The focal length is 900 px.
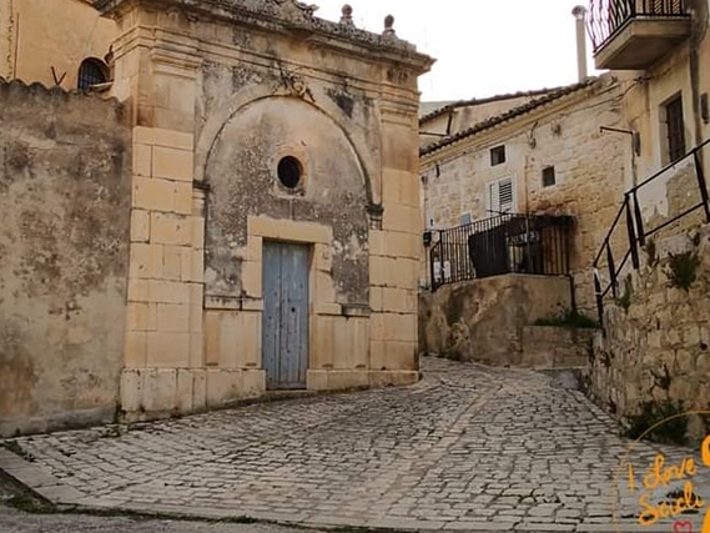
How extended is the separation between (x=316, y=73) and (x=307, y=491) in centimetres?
751

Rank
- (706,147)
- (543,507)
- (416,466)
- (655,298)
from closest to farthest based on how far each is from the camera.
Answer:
(543,507), (416,466), (655,298), (706,147)

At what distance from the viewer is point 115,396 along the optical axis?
10884 mm

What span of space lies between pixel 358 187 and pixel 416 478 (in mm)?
6581

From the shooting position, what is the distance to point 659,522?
6.29 metres

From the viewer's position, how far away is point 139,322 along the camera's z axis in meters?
11.1

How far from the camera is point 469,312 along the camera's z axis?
18601 mm

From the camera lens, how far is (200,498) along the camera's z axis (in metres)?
7.21

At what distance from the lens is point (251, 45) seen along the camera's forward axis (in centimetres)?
1255

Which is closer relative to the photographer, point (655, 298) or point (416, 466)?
point (416, 466)

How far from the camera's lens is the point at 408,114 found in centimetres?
1442

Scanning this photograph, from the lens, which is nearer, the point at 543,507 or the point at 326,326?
the point at 543,507

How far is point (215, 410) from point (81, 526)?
525cm

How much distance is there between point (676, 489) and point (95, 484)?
15.5ft

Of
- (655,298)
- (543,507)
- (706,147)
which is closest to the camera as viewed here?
(543,507)

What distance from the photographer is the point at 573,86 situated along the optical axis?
1989 centimetres

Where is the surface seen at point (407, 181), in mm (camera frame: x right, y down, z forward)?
(816, -1346, 14210)

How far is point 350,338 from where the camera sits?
13224 mm

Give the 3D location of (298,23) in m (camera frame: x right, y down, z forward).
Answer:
(-0.82, -3.57, 12.95)

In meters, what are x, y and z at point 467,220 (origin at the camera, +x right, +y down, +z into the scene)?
(2.93, -1.24, 23.93)

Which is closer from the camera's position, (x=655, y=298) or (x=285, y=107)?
(x=655, y=298)

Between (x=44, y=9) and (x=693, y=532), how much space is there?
51.0 feet

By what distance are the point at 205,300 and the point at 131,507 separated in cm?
501
